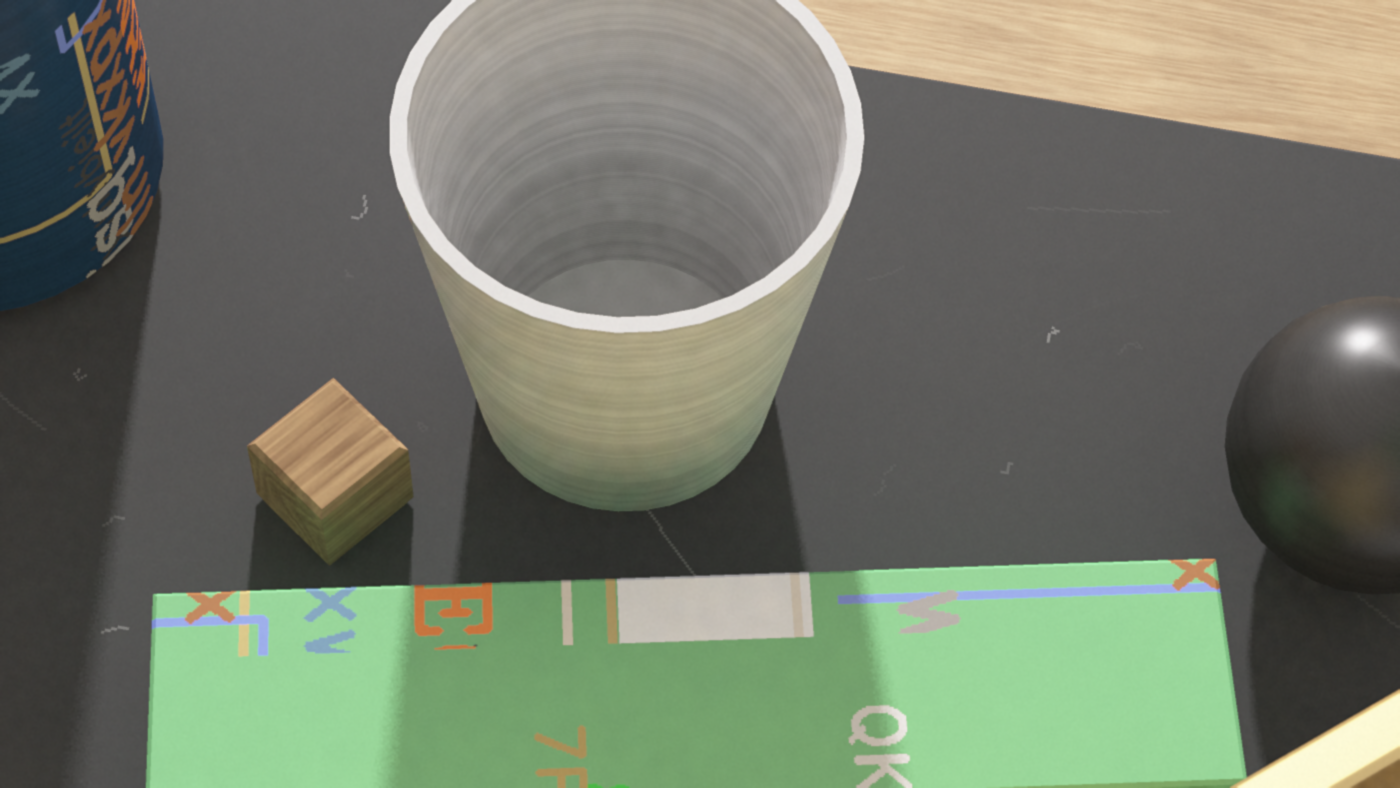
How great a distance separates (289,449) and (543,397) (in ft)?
0.191

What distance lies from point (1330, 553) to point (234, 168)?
0.784ft

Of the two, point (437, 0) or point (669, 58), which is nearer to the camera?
point (669, 58)

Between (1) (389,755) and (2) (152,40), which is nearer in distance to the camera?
(1) (389,755)

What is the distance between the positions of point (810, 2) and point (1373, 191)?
1.038 metres

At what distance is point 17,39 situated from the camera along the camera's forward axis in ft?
1.906

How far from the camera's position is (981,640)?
23.08 inches

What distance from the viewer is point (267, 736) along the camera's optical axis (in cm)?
57.4

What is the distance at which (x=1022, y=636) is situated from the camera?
1.926 feet

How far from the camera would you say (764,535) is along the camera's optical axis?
636mm

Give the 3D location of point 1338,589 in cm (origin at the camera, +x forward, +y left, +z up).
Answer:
(61.7, -12.2, -3.7)

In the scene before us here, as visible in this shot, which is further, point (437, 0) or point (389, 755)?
point (437, 0)

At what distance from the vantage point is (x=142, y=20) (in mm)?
693

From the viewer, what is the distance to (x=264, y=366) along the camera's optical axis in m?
0.652

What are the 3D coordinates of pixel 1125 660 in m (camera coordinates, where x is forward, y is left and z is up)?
(0.585, -0.077, -0.048)

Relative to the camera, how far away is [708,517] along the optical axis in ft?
2.091
